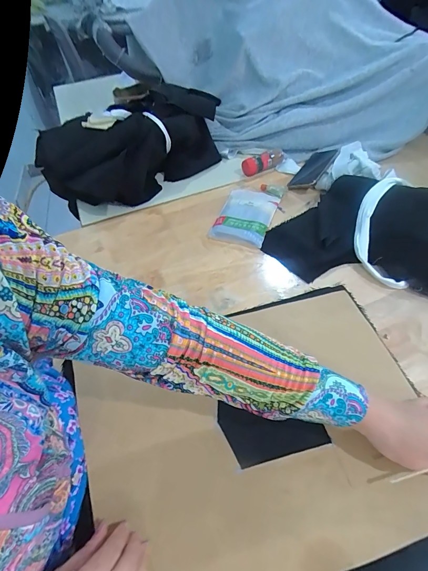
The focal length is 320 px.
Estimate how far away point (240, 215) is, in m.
0.673
